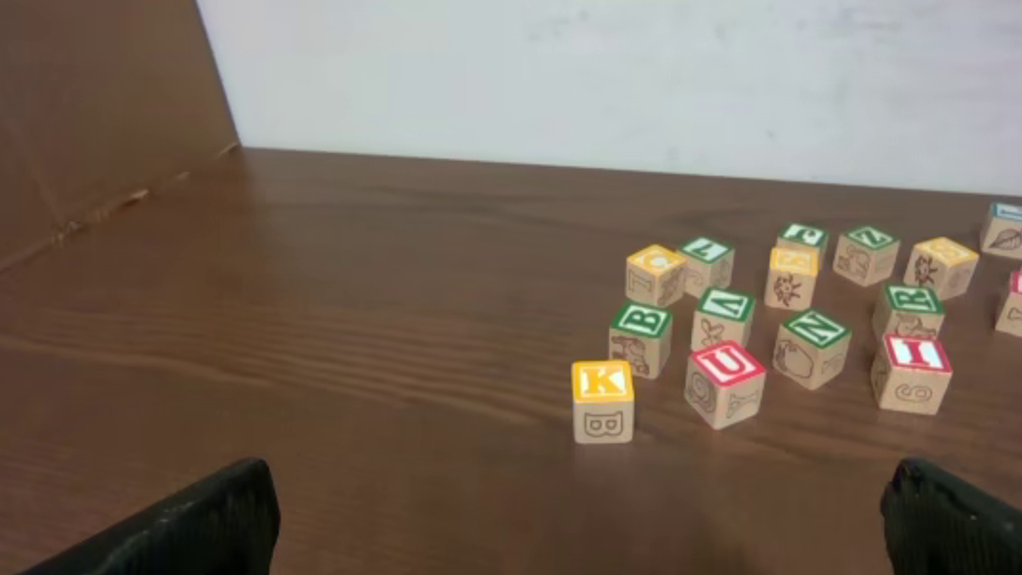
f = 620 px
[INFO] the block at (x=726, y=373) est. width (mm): 44
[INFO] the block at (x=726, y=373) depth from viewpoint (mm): 319
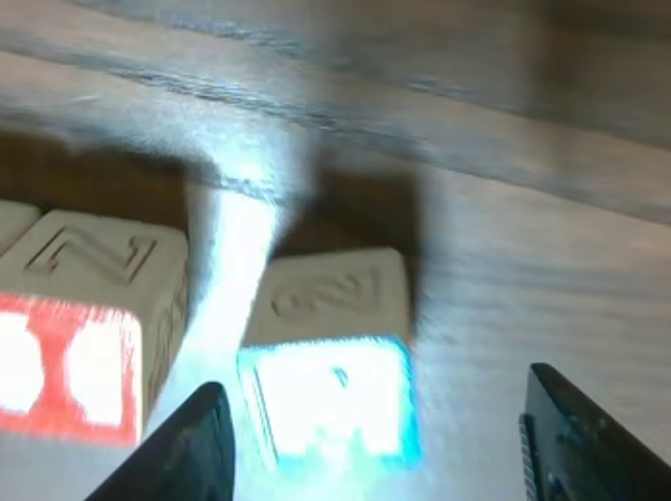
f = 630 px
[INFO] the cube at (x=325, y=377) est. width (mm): 29
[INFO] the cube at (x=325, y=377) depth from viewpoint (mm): 107
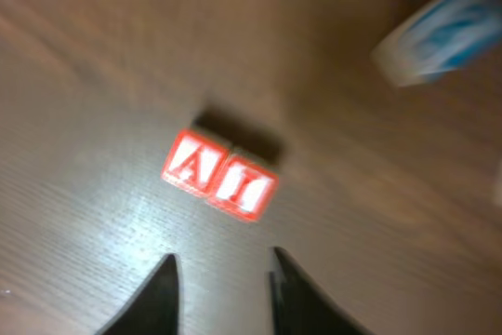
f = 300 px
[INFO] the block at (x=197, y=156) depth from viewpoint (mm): 164
